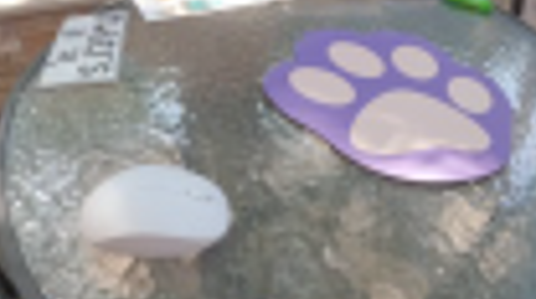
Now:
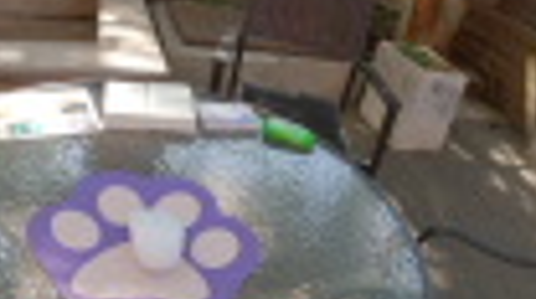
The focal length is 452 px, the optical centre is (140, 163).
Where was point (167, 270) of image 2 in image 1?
[439, 118]
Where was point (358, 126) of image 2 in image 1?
hidden
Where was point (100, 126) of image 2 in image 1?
out of view
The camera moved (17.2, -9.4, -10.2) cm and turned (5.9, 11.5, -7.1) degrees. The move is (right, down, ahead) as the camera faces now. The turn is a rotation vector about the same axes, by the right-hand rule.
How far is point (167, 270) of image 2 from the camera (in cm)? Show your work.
Same point in image 1: (439, 118)
Lens distortion: too large to triangulate
Depth by eye ≈ 49.7 cm
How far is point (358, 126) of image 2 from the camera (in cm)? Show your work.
Same point in image 1: hidden, so can't triangulate
Depth by eye ≈ 249.8 cm
